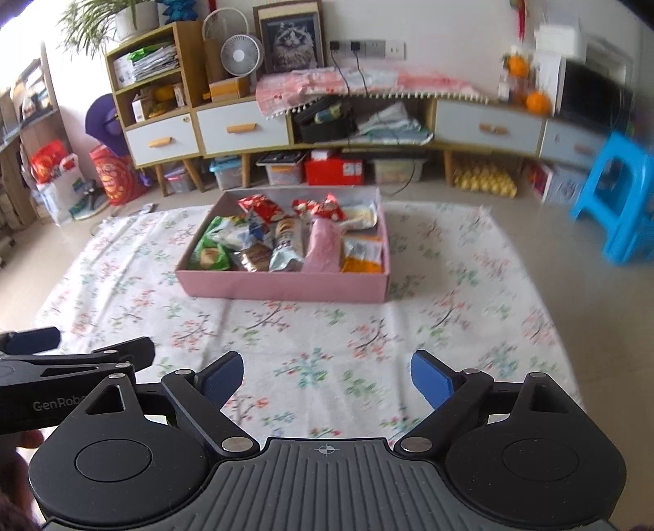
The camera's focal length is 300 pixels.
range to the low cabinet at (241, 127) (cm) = 100
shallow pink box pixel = (282, 288)
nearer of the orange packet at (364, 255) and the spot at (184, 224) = orange packet at (364, 255)
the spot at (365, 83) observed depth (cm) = 89
